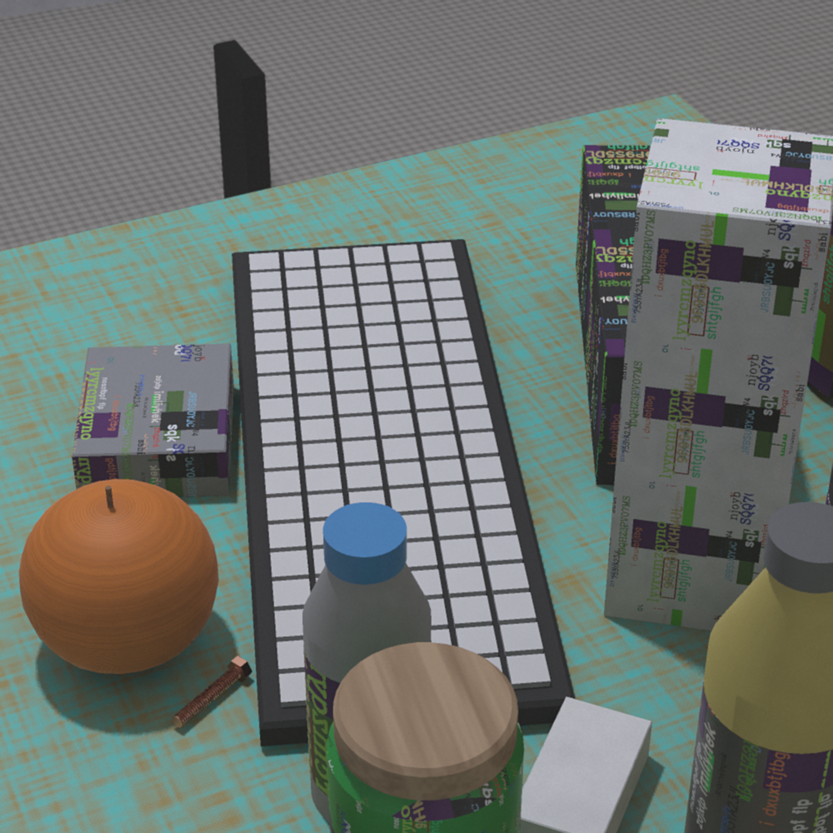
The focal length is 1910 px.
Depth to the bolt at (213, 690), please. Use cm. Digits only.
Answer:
79.8
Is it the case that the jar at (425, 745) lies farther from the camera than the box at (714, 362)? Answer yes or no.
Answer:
no
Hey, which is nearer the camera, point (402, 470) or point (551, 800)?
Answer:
point (551, 800)
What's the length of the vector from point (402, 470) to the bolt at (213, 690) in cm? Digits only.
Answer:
15.5
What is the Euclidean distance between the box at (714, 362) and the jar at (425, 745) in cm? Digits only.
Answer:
21.7
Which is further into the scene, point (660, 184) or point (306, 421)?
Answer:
point (306, 421)
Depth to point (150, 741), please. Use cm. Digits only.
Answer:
78.4
